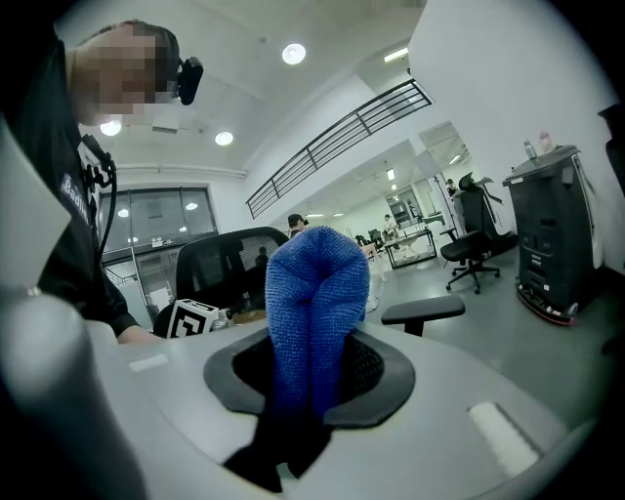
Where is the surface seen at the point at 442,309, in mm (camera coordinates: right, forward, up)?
(344, 296, -176)

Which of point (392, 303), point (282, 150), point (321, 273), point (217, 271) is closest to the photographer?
point (321, 273)

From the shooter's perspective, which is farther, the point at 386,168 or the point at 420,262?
the point at 386,168

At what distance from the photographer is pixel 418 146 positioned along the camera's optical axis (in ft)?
7.028

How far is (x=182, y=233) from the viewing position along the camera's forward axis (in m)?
3.522

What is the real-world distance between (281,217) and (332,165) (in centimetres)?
221.4

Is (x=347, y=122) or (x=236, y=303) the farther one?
(x=347, y=122)

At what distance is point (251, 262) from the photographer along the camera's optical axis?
1.346ft

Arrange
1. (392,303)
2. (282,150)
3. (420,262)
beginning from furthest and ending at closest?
(282,150)
(420,262)
(392,303)

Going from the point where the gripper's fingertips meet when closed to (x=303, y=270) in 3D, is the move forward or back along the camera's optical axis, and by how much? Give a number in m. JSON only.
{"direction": "back", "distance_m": 0.030}

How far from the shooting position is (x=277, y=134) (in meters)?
4.024

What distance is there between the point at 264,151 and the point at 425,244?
18.157 feet

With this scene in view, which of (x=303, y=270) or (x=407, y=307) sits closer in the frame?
(x=303, y=270)

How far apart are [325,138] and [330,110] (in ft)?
2.586

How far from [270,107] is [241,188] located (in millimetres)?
3055

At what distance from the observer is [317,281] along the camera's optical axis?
0.247 ft

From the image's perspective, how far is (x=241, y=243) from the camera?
40.9 cm

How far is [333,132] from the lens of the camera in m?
3.120

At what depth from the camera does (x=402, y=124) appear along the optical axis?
7.205ft

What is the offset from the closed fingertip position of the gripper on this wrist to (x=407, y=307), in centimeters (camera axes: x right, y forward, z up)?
(30.3, 28.6, -14.9)

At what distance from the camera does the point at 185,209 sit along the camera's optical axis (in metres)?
3.733

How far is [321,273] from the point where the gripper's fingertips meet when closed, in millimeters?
49

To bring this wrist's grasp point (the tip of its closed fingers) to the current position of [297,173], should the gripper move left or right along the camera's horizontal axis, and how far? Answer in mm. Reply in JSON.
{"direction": "left", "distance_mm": 432}

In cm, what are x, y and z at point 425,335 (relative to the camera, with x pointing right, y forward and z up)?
(101.2, 100.6, -83.6)

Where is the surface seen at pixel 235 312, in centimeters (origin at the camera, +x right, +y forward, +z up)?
(-21.2, 35.7, -19.1)

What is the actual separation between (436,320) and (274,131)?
5.700 metres

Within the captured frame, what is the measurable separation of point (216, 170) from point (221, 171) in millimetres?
182
